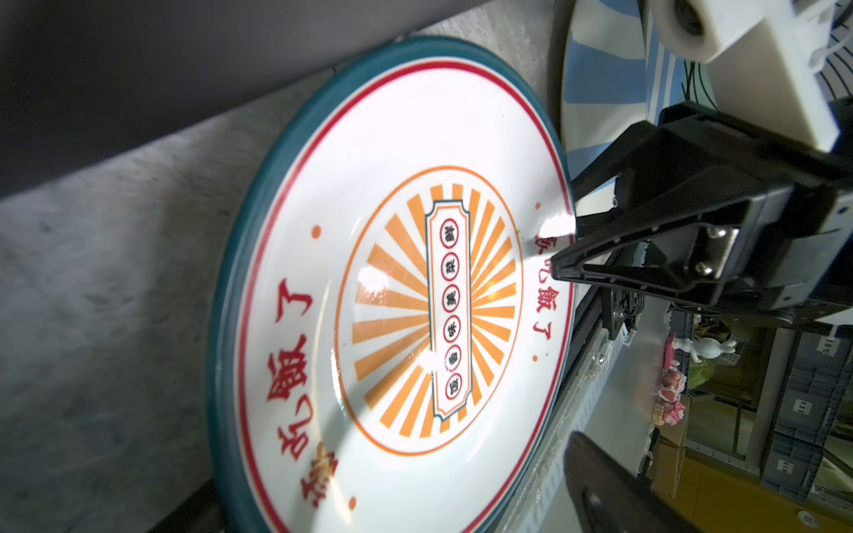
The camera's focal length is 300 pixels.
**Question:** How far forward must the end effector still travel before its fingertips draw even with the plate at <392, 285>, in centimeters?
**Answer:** 3.9

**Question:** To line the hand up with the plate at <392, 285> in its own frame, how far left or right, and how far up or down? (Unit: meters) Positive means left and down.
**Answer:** (0.011, -0.032)

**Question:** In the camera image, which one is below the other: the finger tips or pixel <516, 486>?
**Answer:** pixel <516, 486>

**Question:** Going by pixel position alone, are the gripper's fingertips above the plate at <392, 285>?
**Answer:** no

